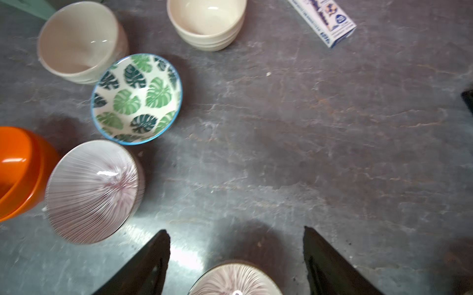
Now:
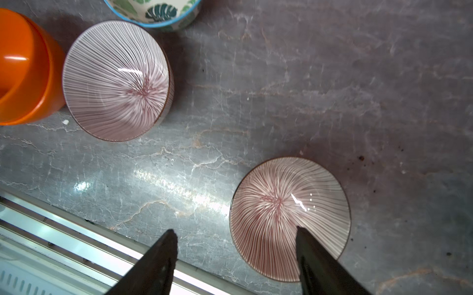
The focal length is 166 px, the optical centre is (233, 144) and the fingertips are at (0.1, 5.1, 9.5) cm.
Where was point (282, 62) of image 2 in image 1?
[241, 161]
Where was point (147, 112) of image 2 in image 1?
[120, 205]
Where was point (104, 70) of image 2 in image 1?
[86, 173]
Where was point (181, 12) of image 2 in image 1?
[159, 122]
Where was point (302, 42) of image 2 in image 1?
[258, 146]
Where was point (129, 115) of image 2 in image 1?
[104, 208]
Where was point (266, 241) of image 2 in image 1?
out of view
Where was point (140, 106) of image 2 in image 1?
[115, 198]
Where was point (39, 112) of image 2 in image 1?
[27, 205]
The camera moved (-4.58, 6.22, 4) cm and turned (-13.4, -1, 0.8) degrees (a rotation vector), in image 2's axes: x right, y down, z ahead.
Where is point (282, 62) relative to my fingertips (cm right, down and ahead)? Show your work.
Same point in image 1: (241, 161)
Lens distortion: small, but non-square pixels can throw off triangulation
Depth: about 21.2 cm
Right of the camera: about 6.3 cm
Down from the camera: about -9.8 cm
Offset = (right, down, depth) - fingertips = (6.3, -9.8, 21.2) - (0.1, 5.1, 9.5) = (6.2, -14.9, 11.7) cm
Between the fingers? no
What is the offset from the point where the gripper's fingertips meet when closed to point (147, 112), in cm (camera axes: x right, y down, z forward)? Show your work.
Same point in image 1: (120, 205)
Lens distortion: small, but non-square pixels can throw off triangulation
Depth: about 20.5 cm
Right of the camera: about -10.6 cm
Down from the camera: about -3.7 cm
Offset = (right, down, depth) - fingertips = (-10.6, -3.7, 20.5) - (0.1, 5.1, 9.5) = (-10.7, -8.8, 11.0) cm
Between the fingers? no
